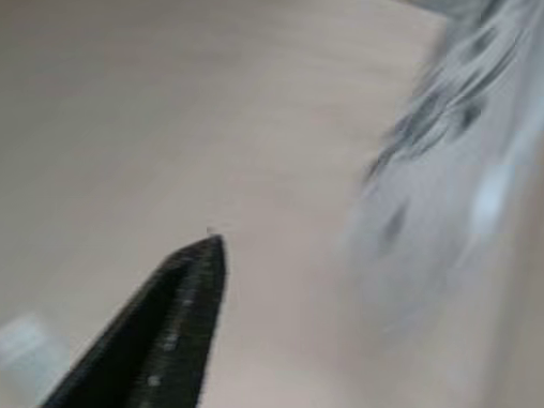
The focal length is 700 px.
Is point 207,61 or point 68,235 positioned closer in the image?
point 68,235

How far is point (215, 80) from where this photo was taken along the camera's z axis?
415 millimetres

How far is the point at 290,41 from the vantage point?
0.446 m

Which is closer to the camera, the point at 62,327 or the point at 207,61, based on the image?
the point at 62,327

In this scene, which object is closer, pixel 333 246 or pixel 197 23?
pixel 333 246

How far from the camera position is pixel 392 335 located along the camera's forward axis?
306 mm

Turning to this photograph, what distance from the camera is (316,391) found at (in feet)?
0.937

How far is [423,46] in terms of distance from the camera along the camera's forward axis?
0.456 meters

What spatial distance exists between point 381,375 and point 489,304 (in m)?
0.067

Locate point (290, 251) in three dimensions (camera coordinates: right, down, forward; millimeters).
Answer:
(10, 23, 332)

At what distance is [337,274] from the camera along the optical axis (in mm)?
324

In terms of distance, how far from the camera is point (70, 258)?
32.8cm

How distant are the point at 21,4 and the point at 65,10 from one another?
0.027 m

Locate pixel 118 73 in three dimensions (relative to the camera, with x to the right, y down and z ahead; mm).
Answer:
(-83, -71, 417)

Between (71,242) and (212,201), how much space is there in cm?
6.7

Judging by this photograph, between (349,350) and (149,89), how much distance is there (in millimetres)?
194

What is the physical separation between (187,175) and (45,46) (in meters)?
0.135

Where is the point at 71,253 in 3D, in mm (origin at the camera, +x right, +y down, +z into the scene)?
(-89, 23, 330)

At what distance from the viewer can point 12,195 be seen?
358mm

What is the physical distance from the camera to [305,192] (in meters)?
0.357

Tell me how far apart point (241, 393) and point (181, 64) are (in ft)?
0.700
